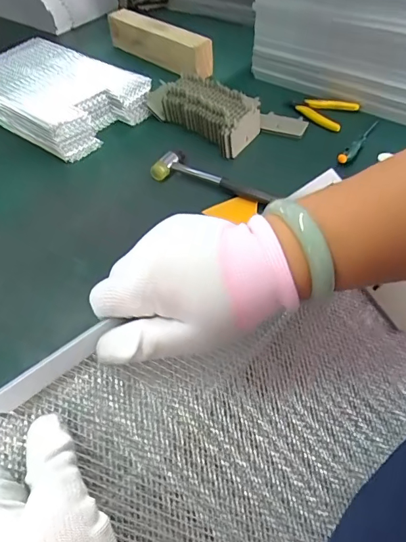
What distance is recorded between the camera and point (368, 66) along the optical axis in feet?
2.12

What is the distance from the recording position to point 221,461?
0.924 ft

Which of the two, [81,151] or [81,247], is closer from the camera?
[81,247]

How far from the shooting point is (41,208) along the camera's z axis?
59.7 centimetres

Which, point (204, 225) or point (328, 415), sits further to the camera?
point (328, 415)

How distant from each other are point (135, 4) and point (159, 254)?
1.06 meters

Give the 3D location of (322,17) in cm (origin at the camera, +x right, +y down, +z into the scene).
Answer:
(17.8, -37.9, 64.4)

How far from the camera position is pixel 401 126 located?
2.157 feet

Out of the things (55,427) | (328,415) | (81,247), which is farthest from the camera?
(81,247)

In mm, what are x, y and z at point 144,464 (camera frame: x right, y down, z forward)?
(-36, 119, 266)

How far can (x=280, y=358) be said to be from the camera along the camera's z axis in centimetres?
31.3

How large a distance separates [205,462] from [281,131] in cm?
53.7

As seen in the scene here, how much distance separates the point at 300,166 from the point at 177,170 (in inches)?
8.23

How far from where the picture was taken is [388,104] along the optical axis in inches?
26.15

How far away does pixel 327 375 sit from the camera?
326 millimetres

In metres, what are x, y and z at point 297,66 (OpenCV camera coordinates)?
(0.160, -0.346, 0.727)

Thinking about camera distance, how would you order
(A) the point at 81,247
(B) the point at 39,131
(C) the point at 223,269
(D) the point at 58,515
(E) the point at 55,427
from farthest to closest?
(B) the point at 39,131 > (A) the point at 81,247 > (C) the point at 223,269 > (E) the point at 55,427 > (D) the point at 58,515

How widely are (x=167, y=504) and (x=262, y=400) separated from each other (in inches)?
3.53

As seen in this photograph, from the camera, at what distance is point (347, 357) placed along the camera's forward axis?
339 mm

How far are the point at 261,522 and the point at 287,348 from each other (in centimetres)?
11.4

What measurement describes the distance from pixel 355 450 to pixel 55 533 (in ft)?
0.71

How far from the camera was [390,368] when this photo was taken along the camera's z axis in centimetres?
35.0

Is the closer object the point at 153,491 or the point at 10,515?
the point at 10,515
